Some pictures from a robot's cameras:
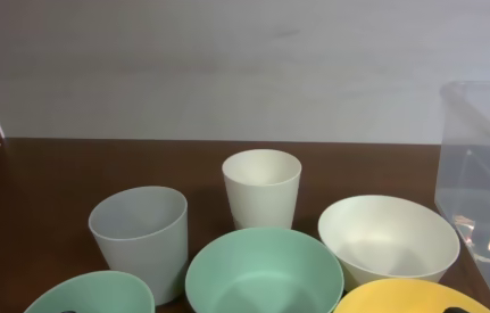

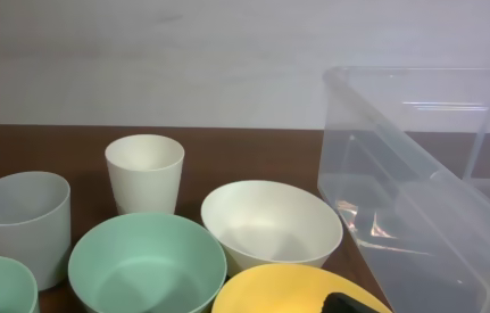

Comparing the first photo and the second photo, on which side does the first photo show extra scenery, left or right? Left
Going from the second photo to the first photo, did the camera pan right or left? Left
